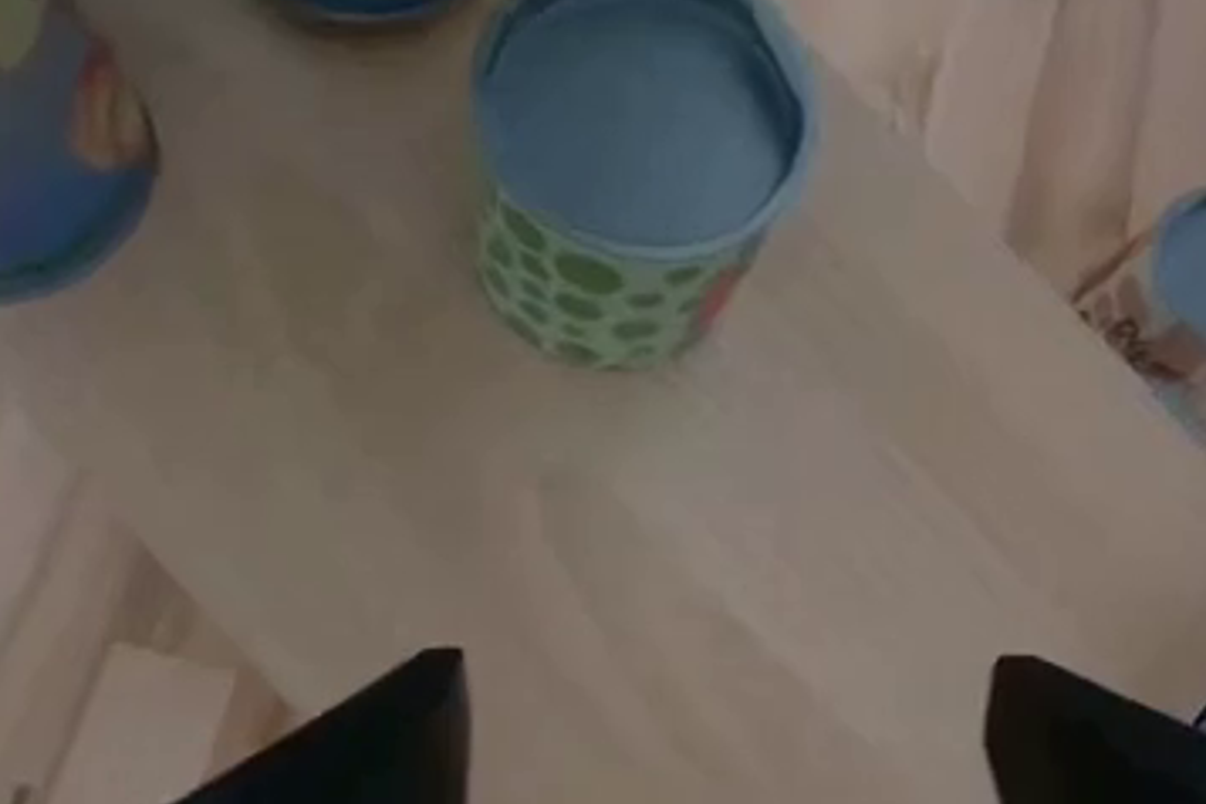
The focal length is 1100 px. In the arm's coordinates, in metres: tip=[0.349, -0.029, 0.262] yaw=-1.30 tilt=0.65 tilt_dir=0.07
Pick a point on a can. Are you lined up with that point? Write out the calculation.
Can: pixel (640, 76)
Going straight down, the gripper lands at: (614, 783)
Error right in the picture ≈ -0.003 m
Error up in the picture ≈ 0.125 m
Picture right, in the arm's axes = (cos(yaw), sin(yaw)) = (cos(-1.30), sin(-1.30)) = (0.267, -0.964)
Picture up, in the arm's axes = (-sin(yaw), cos(yaw)) = (0.964, 0.267)
Move = error right × picture right + error up × picture up = -0.003 × (0.267, -0.964) + 0.125 × (0.964, 0.267) = (0.120, 0.036) m
Target = tip + move = (0.349, -0.029) + (0.120, 0.036) = (0.469, 0.007) m
Distance to move = √(0.120² + 0.036²) = 0.125 m
Lined up (within 0.02 m)? 0.125 ≥ 0.02, so no
